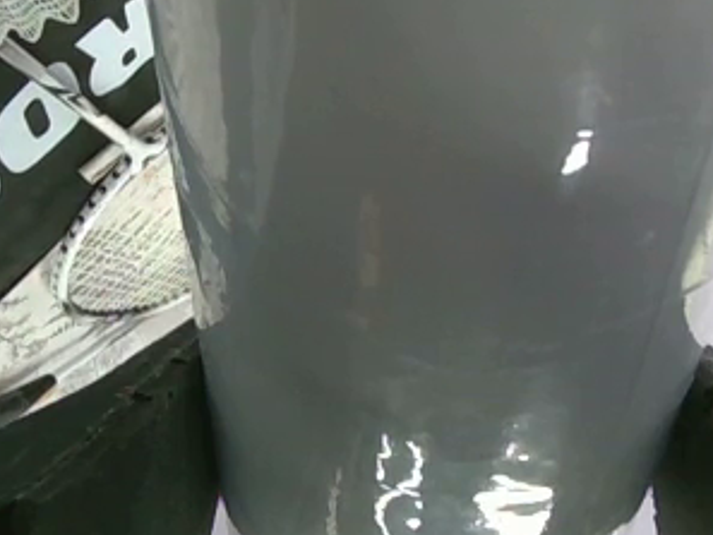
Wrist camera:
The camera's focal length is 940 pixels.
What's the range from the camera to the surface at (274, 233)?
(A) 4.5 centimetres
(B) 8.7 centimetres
B

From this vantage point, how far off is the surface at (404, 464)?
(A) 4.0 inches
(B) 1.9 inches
A

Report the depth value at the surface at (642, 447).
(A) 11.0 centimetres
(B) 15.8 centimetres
A

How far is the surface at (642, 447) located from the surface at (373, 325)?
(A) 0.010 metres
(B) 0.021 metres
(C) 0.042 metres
C

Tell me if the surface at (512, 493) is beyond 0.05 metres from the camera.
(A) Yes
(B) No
A

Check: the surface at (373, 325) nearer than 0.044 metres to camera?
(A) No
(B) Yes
A

